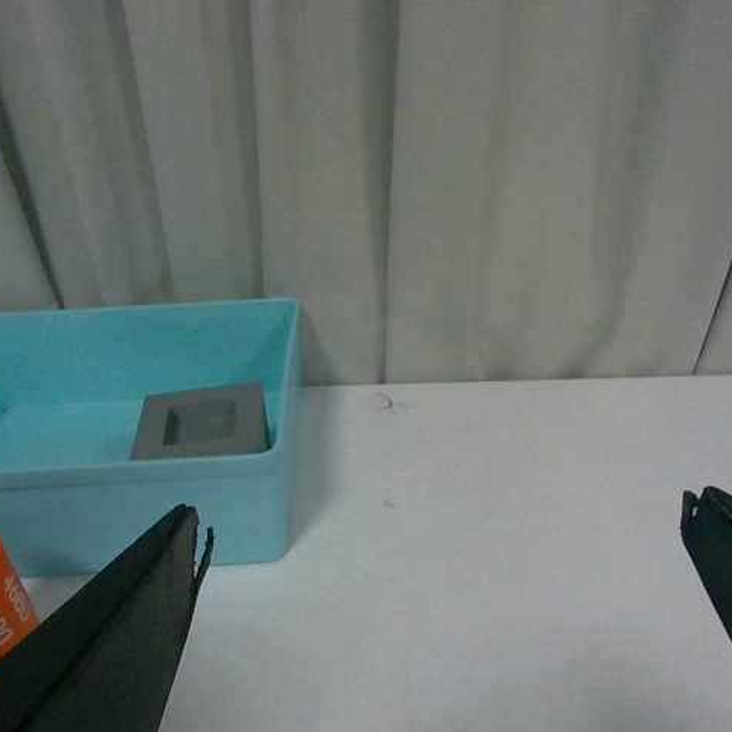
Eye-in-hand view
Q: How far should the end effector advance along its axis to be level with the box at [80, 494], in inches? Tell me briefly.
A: It's 8.3 in.
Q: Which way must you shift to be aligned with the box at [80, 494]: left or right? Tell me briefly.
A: Pretty sure it's left.
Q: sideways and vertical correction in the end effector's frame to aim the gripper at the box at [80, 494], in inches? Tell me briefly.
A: The gripper should go 7.5 in left and 7.2 in down.
